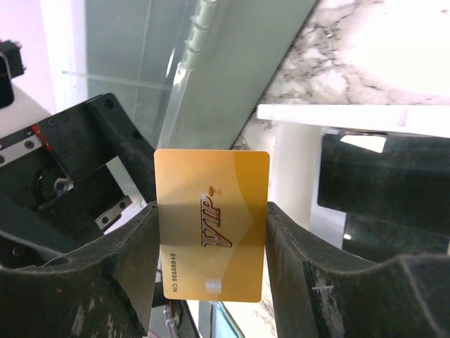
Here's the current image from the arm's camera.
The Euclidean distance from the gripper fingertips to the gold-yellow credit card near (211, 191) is 0.021 meters.
